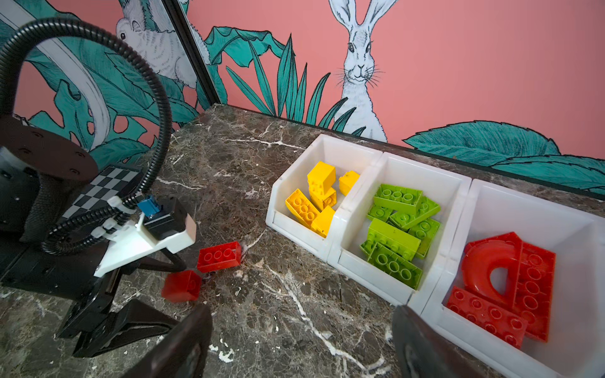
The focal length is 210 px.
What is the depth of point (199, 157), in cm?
55.4
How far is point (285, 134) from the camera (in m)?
0.56
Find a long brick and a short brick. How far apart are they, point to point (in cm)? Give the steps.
Long brick: pixel (219, 257), depth ≈ 33.5 cm
Short brick: pixel (181, 284), depth ≈ 30.8 cm
Offset across the image ≈ 5.3 cm
Depth offset = 33.5 - 30.8 = 2.7 cm
Distance = √(offset across the image² + depth offset²) = √(5.3² + 2.7²) = 5.9 cm
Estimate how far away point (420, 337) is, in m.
0.07
